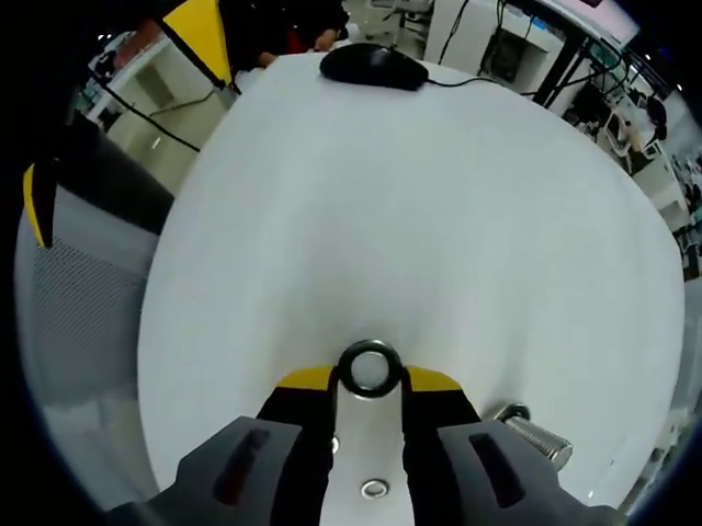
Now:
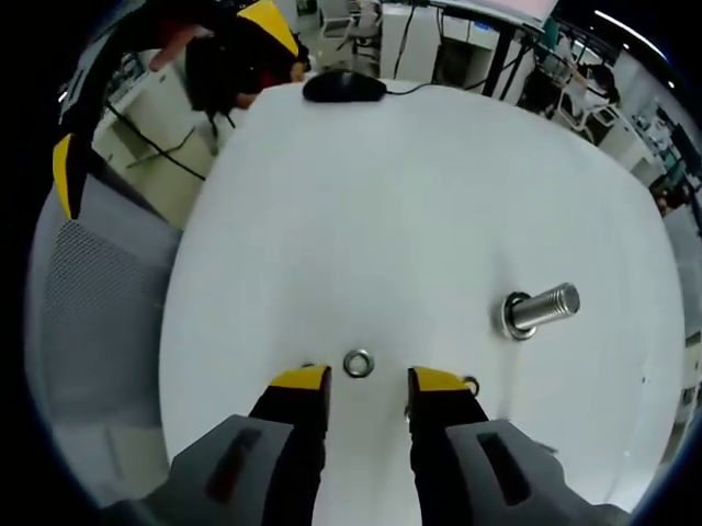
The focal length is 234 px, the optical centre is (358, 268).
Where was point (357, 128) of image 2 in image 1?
[380, 125]
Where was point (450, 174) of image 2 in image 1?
[488, 217]
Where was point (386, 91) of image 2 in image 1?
[427, 79]
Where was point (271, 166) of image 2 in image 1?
[261, 165]
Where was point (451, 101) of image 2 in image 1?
[505, 107]
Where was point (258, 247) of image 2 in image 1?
[229, 280]
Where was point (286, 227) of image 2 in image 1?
[263, 262]
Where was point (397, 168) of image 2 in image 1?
[422, 196]
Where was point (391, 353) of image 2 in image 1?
[358, 435]
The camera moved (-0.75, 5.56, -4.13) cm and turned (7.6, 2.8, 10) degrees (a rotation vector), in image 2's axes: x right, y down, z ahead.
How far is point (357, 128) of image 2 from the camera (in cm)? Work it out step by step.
In image 1: (380, 125)
Lens distortion: too large to triangulate
Estimated depth: about 21.4 cm
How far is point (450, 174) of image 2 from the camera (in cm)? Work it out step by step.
In image 1: (488, 217)
Lens distortion: too large to triangulate
Estimated depth: about 19.0 cm
